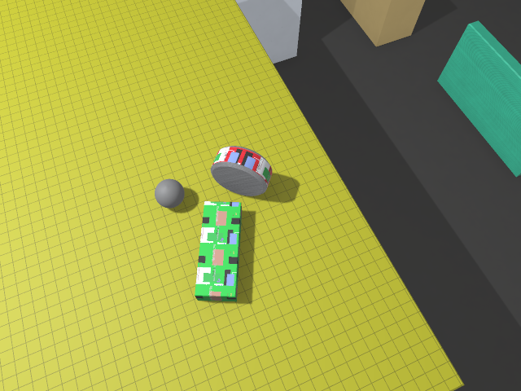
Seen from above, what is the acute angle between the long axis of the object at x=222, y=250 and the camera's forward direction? About 2°.
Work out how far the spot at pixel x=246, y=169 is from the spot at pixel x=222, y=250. About 0.114 metres.
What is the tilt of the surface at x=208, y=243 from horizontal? About 0°.
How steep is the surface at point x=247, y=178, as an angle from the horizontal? About 90°.
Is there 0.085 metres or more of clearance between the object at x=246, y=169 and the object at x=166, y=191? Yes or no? No.
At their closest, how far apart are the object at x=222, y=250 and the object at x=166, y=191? About 0.034 metres.
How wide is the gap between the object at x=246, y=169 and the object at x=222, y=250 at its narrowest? About 0.023 metres.
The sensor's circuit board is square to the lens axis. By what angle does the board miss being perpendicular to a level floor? About 63°.
